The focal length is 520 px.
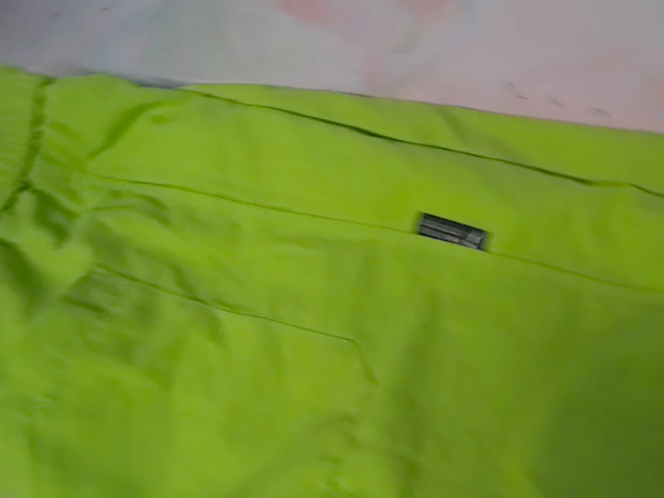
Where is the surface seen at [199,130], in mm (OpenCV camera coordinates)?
(-74, -64, 358)

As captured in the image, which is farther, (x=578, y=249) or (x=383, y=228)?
(x=383, y=228)

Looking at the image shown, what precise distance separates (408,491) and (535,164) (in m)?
0.177

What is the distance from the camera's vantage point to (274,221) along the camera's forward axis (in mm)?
320

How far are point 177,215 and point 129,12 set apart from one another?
19.2 centimetres

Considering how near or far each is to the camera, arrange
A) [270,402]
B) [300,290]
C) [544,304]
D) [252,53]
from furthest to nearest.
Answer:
[252,53]
[300,290]
[270,402]
[544,304]

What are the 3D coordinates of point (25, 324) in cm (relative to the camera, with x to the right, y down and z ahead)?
(-16.0, 4.1, 32.6)

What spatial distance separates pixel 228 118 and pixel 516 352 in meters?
0.221

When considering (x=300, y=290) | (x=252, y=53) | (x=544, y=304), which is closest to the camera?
(x=544, y=304)

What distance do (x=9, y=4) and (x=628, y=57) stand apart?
47.0 cm

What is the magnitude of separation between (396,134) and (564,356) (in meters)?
0.158

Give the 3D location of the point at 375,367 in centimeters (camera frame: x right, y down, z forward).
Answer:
(2.3, 5.6, 26.1)

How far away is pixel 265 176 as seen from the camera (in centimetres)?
33.3

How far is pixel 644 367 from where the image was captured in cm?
21.9

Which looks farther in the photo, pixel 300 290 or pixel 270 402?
pixel 300 290

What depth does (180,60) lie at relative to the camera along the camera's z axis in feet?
1.363

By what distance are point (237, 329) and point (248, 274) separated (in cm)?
3.0

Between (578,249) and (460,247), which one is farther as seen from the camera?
(460,247)

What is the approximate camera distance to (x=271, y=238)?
0.315 m

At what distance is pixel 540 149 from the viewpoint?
0.945 feet

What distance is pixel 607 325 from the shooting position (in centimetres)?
23.3

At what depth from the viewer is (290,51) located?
385mm

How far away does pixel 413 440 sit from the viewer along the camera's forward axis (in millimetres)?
239
